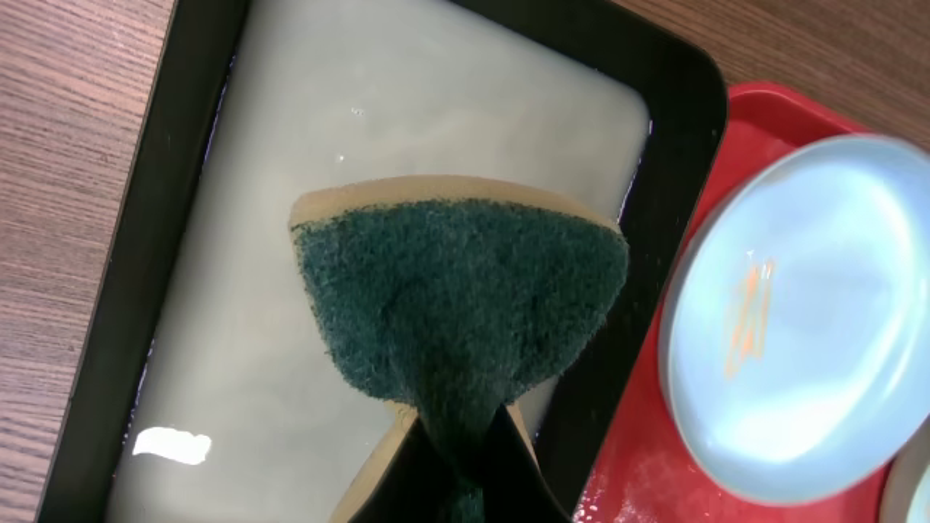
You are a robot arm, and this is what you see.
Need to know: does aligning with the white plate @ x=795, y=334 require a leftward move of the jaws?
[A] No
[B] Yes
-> [A]
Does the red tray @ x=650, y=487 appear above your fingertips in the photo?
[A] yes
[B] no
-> [B]
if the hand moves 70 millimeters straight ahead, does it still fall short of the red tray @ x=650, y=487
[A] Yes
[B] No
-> [A]
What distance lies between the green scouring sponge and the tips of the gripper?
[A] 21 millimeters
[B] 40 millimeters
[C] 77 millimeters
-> [B]
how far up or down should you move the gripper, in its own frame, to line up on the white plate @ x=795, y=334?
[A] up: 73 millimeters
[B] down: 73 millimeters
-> [B]
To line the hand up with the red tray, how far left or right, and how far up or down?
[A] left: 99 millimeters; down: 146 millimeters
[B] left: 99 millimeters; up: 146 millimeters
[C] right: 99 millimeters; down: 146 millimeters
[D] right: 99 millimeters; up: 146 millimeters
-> [C]
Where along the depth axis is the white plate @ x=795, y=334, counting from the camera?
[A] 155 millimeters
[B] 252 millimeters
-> [B]
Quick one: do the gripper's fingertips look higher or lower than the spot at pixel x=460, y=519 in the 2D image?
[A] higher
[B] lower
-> [A]
